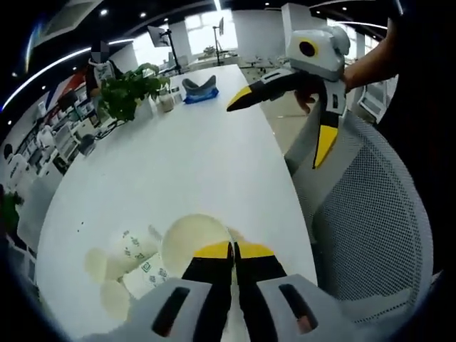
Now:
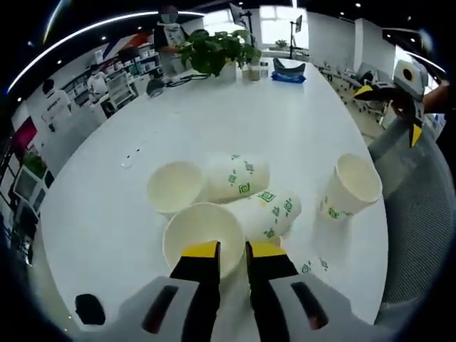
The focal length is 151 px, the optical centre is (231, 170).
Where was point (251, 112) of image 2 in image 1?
[156, 160]
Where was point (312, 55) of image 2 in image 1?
[241, 53]
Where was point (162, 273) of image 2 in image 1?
[124, 317]
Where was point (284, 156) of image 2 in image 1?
[180, 206]
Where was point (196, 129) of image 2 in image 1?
[116, 193]
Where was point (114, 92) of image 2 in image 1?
[61, 146]
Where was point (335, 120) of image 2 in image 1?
[243, 134]
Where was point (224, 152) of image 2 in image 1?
[134, 215]
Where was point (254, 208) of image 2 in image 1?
[139, 277]
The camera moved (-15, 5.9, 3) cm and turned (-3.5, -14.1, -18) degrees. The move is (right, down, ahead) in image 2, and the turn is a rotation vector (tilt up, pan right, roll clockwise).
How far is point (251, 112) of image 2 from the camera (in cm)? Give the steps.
Same point in image 1: (156, 160)
Lens distortion: too large to triangulate
Depth by eye ≈ 41.4 cm
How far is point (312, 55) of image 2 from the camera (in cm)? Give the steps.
Same point in image 1: (241, 53)
Lens distortion: too large to triangulate
Depth by eye ≈ 328.6 cm
